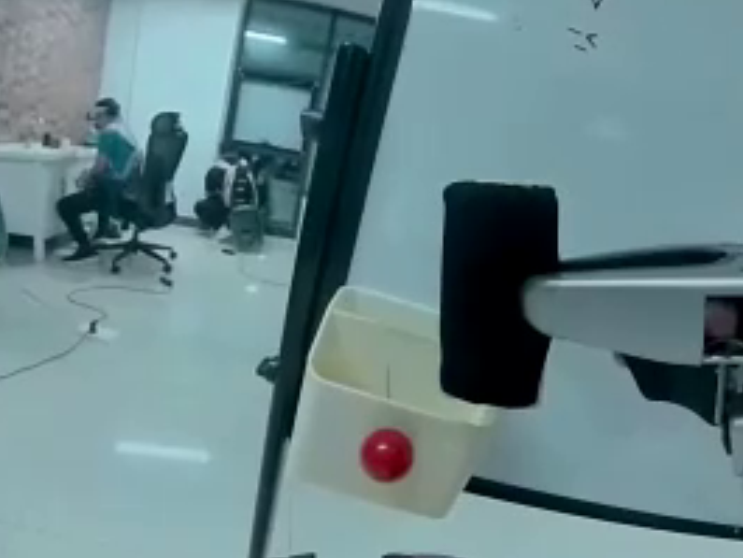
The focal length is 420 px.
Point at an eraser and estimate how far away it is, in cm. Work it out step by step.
Position in the image: (494, 290)
Opposite edges: (494, 404), (505, 183)
Apparent size = √((505 - 494)² + (404 - 183)²) = 221 px
Physical size ≈ 10.1 cm
Depth = focal length × physical size / apparent size = 420 × 10.1 / 221 = 19.2 cm
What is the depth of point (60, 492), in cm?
112.7
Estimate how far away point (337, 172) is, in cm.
28.0
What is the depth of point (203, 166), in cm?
358.9
